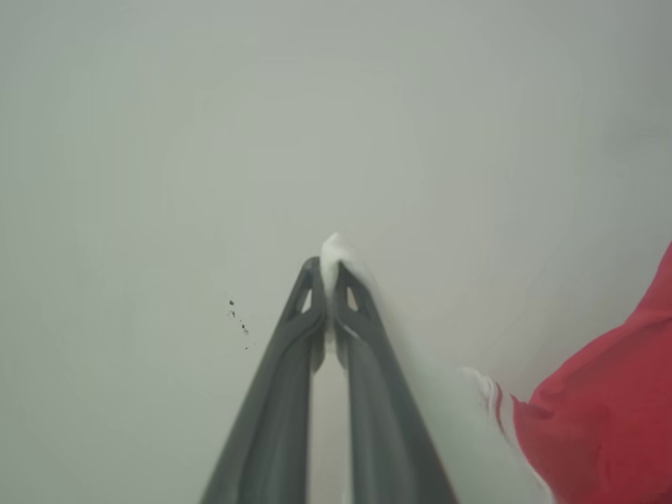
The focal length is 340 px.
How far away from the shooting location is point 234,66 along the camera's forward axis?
0.405 m

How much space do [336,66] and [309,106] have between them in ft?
0.197

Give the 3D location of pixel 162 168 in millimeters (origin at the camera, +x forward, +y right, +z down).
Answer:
(400, -202, -98)

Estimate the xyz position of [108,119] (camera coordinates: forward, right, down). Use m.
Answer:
(0.402, -0.270, -0.158)

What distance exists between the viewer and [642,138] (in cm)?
37.9

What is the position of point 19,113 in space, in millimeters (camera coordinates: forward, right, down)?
(402, -384, -167)

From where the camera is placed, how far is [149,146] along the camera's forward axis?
1.314 feet

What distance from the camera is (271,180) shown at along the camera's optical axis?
1.307ft

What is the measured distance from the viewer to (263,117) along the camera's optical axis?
1.308 feet

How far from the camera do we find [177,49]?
40.4 cm

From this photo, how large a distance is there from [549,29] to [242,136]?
0.389 m

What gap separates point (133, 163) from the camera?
40.0cm

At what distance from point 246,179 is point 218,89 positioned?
11.6 cm

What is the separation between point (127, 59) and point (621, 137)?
59.9cm

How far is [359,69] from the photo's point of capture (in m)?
0.404

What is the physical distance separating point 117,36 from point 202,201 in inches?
9.20

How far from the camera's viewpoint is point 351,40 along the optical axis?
0.408 metres

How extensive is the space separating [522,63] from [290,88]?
11.10 inches
